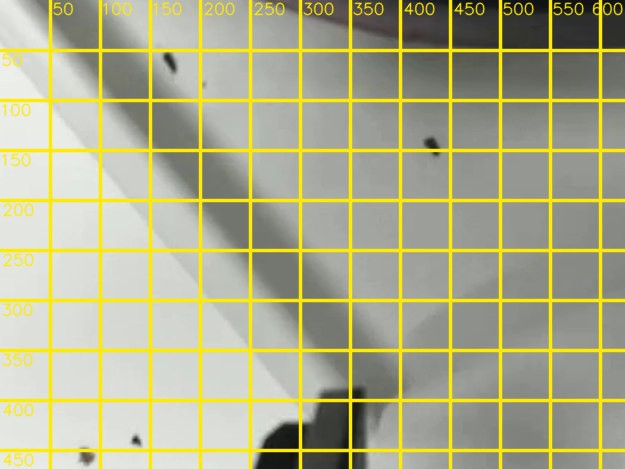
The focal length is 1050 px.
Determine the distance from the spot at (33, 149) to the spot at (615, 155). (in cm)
roughly 14.1 cm
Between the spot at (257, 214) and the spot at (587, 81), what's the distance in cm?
Best guess: 8.4 cm.
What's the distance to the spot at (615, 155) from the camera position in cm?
Its depth is about 24.1 cm.
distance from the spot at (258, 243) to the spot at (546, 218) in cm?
6.9 cm
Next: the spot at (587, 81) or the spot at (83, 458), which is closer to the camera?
The spot at (587, 81) is closer to the camera.
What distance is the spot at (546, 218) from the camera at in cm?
That's 24.7 cm.
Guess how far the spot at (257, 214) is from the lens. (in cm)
Looks like 25.9 cm.
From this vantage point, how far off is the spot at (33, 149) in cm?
The spot at (33, 149) sits about 27.2 cm away.
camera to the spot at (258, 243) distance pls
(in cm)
That's 25.5 cm.
